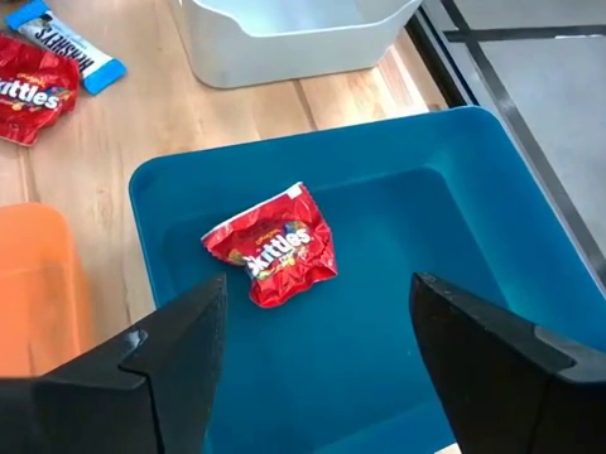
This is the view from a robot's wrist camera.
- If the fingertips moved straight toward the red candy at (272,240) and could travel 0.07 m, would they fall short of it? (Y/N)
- Y
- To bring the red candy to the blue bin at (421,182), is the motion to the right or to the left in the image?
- right
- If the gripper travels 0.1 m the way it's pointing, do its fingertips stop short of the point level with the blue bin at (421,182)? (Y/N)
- Y
